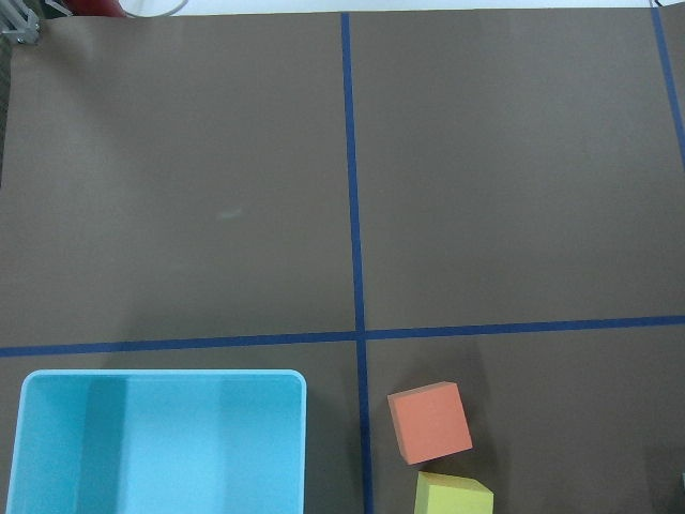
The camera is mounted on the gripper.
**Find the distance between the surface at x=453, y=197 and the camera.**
Estimated at 0.580 m.

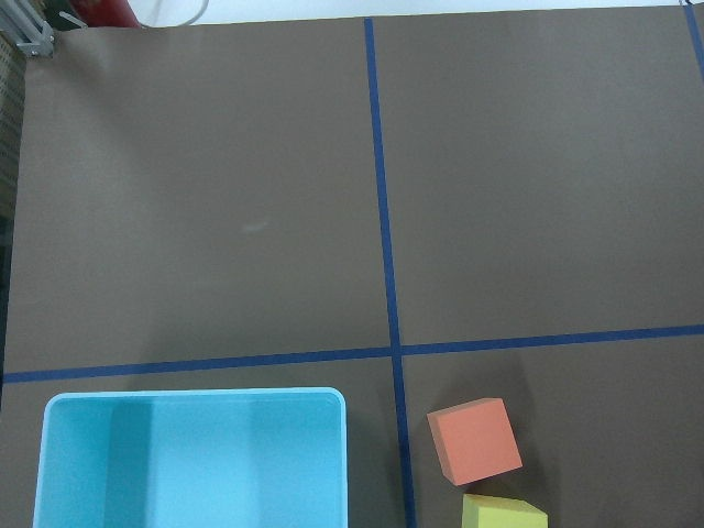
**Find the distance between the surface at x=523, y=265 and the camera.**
Estimated at 0.555 m.

